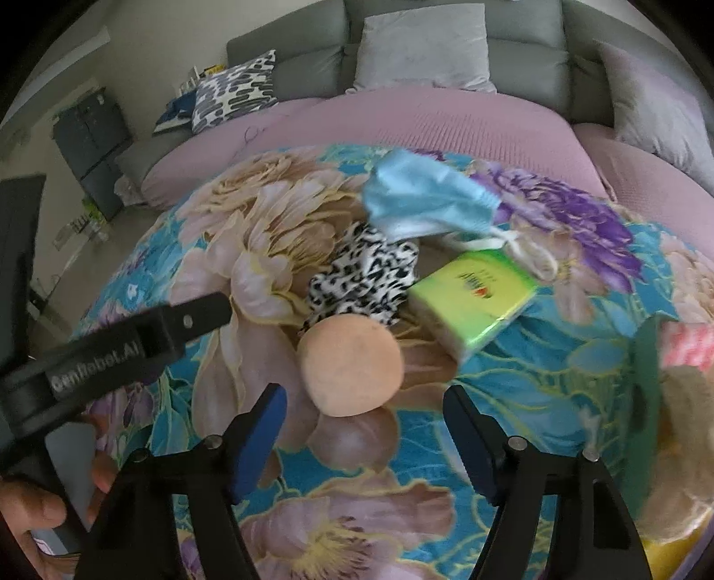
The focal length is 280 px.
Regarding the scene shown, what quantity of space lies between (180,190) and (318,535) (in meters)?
0.975

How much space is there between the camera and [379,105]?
0.436 metres

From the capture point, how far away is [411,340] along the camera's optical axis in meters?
0.149

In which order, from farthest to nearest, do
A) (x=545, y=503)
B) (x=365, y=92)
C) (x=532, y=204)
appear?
(x=365, y=92)
(x=532, y=204)
(x=545, y=503)

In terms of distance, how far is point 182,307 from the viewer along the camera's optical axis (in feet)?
0.346

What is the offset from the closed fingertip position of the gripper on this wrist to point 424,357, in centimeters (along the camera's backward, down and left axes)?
(-1.3, -1.4, -3.2)

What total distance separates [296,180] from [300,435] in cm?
26.4

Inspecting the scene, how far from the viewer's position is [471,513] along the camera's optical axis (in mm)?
95

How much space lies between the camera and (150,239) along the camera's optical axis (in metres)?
0.298

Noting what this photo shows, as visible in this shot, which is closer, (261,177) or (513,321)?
(513,321)

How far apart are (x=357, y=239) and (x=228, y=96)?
112.7cm

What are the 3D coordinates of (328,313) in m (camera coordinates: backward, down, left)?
(-0.137, -0.001, 0.017)

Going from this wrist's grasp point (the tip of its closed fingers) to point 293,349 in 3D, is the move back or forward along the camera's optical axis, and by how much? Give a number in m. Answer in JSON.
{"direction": "forward", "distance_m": 0.033}

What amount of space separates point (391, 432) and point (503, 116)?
53.1cm

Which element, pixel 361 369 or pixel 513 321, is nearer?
pixel 361 369

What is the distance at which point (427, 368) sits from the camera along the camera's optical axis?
0.139m

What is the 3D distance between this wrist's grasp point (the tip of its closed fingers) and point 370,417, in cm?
1.5

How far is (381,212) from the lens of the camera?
0.539ft

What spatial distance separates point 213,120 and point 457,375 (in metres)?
1.199

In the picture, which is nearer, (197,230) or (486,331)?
(486,331)

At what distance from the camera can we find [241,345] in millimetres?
171

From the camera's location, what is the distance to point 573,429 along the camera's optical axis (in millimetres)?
101

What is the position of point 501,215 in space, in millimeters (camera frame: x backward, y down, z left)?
(-196, -83, -116)

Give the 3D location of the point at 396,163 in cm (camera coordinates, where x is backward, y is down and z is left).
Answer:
(-14.8, -9.3, -2.1)

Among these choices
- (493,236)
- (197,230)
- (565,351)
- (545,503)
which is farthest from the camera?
(197,230)

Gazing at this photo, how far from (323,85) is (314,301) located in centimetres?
106.0

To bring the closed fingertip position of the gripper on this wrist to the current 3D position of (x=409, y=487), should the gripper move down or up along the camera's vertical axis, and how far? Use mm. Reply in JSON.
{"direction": "down", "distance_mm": 44}
